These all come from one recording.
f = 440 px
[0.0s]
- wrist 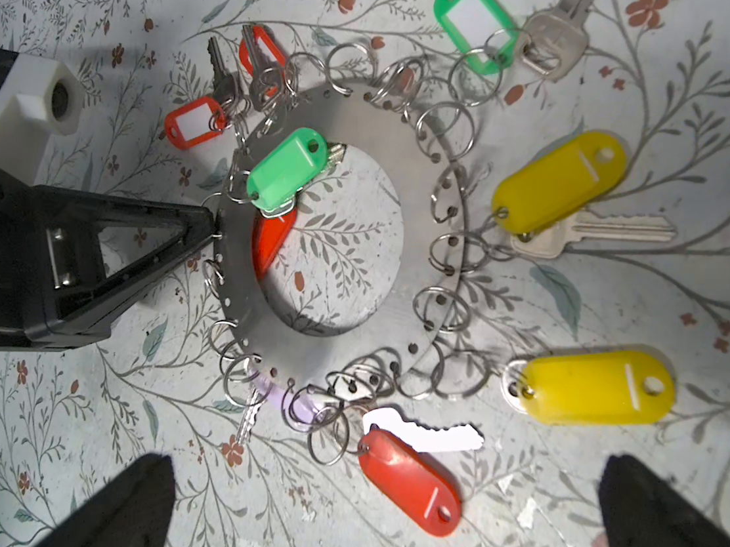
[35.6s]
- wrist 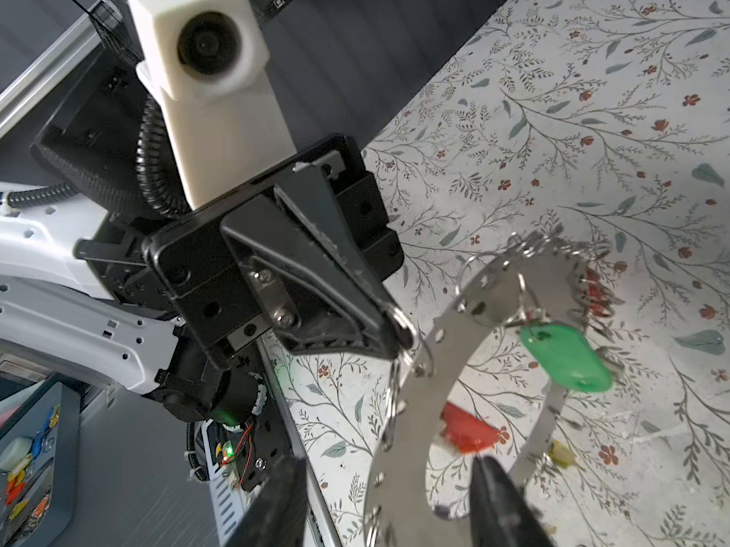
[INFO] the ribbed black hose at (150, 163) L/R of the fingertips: left
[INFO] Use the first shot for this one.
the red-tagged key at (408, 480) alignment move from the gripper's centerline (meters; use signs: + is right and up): [0.010, -0.080]
